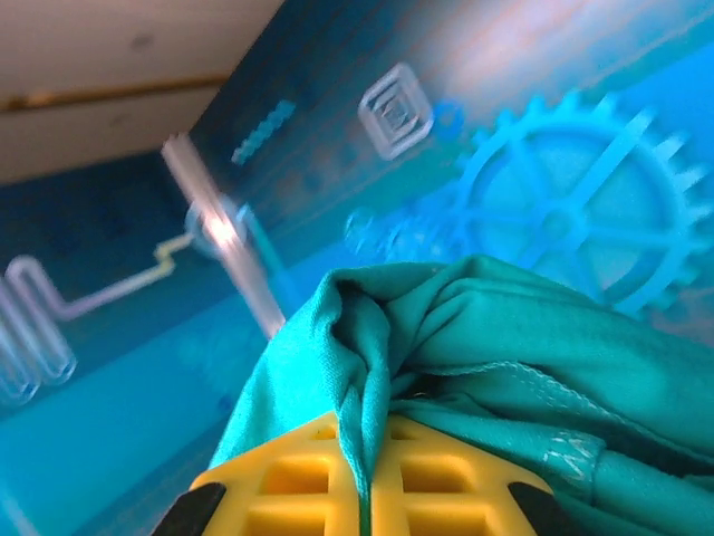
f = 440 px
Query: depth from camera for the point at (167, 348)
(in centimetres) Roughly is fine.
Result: approximately 79 centimeters
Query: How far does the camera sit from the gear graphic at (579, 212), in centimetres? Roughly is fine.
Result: approximately 49 centimeters
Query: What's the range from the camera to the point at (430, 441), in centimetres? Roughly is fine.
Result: approximately 8 centimeters
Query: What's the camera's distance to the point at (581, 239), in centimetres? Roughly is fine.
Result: approximately 50 centimeters
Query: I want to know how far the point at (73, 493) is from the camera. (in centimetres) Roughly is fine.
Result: approximately 65 centimeters
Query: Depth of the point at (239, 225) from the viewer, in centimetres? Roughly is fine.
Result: approximately 90 centimeters
